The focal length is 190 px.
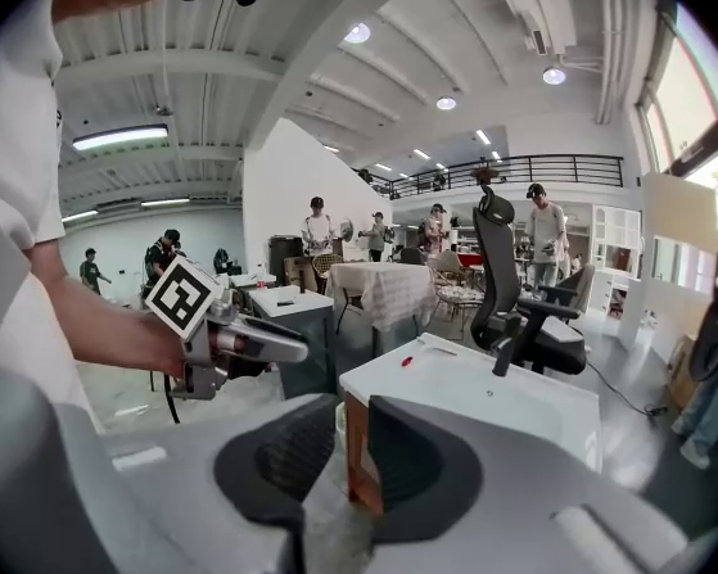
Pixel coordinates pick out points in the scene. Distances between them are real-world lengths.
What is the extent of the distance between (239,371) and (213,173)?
5001 millimetres

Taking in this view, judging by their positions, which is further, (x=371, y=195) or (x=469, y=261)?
(x=371, y=195)

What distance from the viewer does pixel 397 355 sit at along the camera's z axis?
1.967 ft

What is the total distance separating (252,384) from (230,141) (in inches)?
137.01

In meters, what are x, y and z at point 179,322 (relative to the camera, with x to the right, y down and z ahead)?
(-0.182, 0.034, 0.150)

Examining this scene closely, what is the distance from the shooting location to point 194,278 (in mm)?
163

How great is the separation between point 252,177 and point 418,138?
566.6cm

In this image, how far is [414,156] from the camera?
6.503 metres

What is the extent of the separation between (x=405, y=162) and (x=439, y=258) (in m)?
6.276

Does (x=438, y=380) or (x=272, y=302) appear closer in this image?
(x=438, y=380)

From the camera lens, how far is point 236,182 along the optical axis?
3609mm

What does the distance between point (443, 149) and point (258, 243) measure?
7049 mm

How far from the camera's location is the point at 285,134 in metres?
3.021

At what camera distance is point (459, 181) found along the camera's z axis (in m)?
5.568

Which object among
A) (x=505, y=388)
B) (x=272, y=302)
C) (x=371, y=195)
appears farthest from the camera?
(x=371, y=195)

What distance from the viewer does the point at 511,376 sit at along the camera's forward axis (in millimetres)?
444

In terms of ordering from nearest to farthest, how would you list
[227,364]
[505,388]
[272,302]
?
[227,364] < [505,388] < [272,302]

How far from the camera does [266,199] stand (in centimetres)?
279.9

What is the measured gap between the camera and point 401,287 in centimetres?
137.4

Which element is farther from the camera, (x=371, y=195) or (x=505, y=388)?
(x=371, y=195)

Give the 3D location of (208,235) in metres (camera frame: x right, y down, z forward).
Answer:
(-4.202, -1.519, 4.569)

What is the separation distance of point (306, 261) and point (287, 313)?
2095 mm

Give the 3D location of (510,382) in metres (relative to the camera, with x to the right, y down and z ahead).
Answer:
(0.423, 0.254, 0.426)
